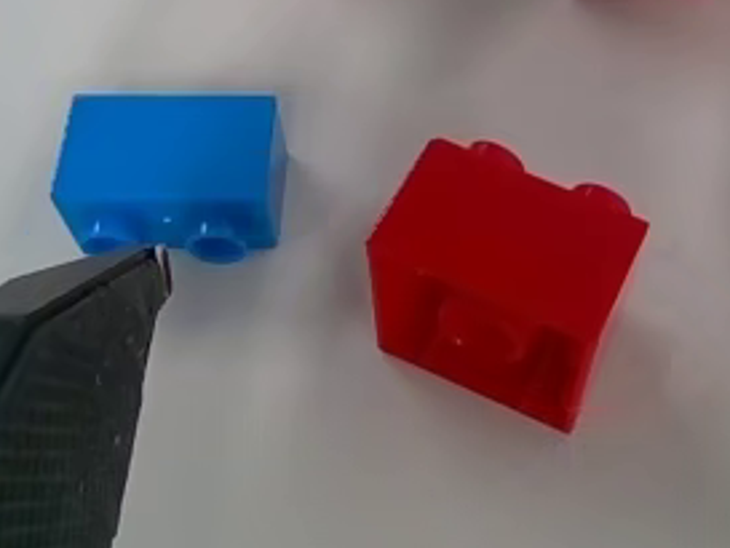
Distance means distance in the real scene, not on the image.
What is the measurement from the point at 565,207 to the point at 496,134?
0.045 metres

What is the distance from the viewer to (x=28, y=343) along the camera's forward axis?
7.7 centimetres

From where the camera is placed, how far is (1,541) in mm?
72

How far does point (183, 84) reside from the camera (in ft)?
0.630

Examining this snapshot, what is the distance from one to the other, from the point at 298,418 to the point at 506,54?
0.077m

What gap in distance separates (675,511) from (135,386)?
0.283ft

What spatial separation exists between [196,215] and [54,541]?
0.271 feet

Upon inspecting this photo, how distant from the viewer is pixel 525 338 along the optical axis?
137 millimetres

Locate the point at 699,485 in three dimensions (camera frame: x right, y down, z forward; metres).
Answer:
(0.048, 0.030, 0.150)

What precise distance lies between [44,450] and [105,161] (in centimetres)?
8.7

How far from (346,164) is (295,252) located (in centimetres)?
1.9

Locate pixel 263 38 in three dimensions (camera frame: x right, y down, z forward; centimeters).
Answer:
(-1.9, -4.4, 19.6)

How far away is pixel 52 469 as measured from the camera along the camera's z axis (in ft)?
0.260

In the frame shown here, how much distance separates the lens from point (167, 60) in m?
0.195

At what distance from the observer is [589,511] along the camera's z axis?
0.493ft

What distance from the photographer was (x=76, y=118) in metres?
0.162

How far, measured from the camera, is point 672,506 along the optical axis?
149 mm

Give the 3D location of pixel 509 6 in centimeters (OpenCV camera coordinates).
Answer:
(2.7, -5.1, 19.5)
